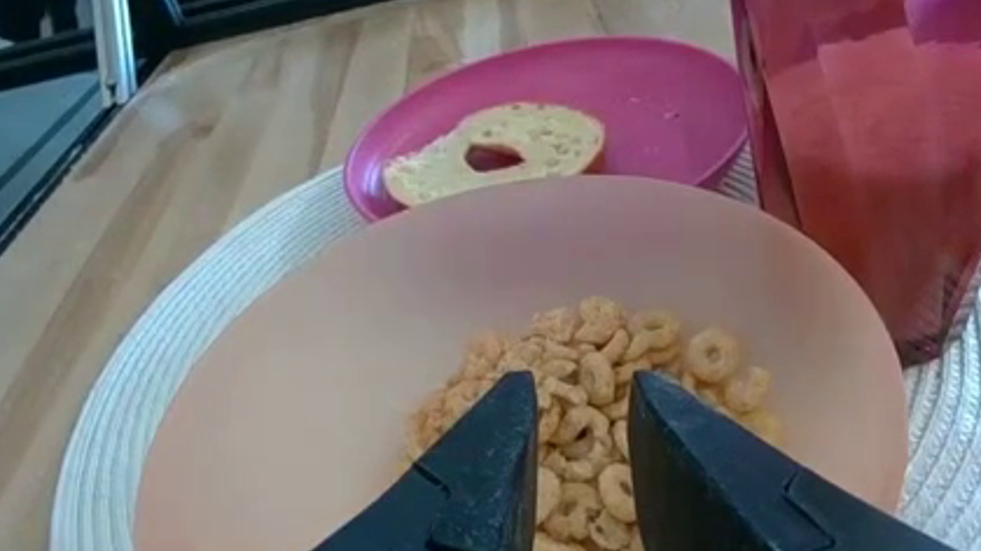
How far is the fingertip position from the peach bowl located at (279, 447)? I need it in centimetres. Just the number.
13.0
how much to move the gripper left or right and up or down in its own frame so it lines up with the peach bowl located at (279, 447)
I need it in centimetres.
left 8.0 and down 5.8
